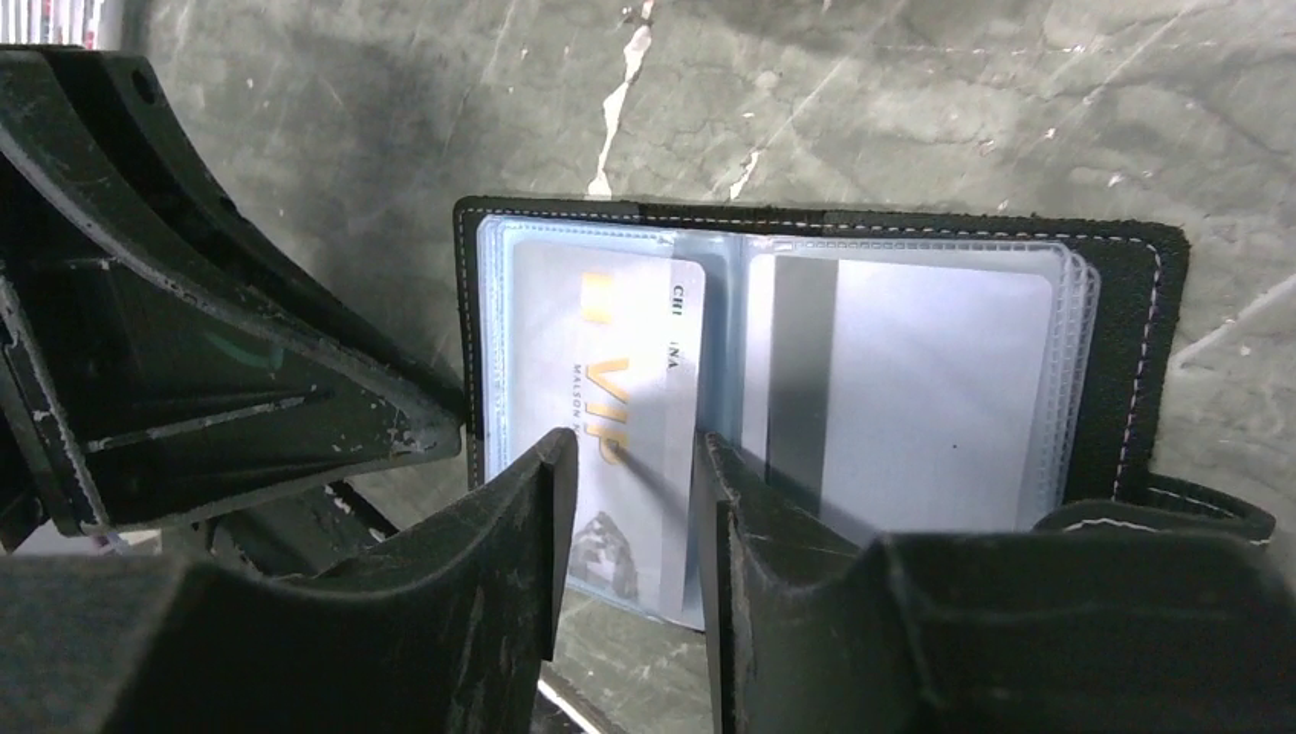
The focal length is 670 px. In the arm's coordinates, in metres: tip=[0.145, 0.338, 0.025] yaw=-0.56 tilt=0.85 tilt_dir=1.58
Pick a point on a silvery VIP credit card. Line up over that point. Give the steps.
Silvery VIP credit card: at (605, 312)
Going straight down, the gripper lands at: (645, 441)
Gap right in the picture ≈ -0.011 m
Gap up in the picture ≈ 0.029 m
Picture right, in the arm's axes = (cos(yaw), sin(yaw)) = (cos(-0.56), sin(-0.56)) = (0.847, -0.531)
Picture up, in the arm's axes = (-sin(yaw), cos(yaw)) = (0.531, 0.847)
Move = gap right * picture right + gap up * picture up = -0.011 * (0.847, -0.531) + 0.029 * (0.531, 0.847) = (0.006, 0.030) m
Goal = tip + move = (0.145, 0.338) + (0.006, 0.030) = (0.151, 0.368) m
Distance to move = sqrt(0.006^2 + 0.030^2) = 0.031 m
Lined up to begin with (within 0.02 m)? 0.031 >= 0.02, so no
